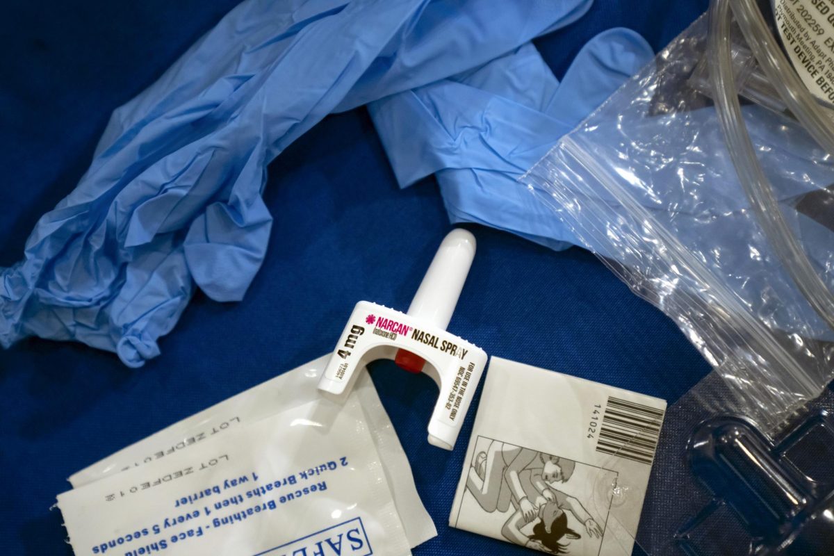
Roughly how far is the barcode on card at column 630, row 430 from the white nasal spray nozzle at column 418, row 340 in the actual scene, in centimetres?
7 centimetres
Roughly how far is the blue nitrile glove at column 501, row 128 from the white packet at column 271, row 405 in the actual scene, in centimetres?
11 centimetres
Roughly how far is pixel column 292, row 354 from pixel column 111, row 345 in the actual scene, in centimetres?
5 centimetres
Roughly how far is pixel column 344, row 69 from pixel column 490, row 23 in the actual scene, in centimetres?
5 centimetres
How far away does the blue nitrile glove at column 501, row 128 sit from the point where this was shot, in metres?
0.30 metres
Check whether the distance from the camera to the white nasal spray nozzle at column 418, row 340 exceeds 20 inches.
Nope
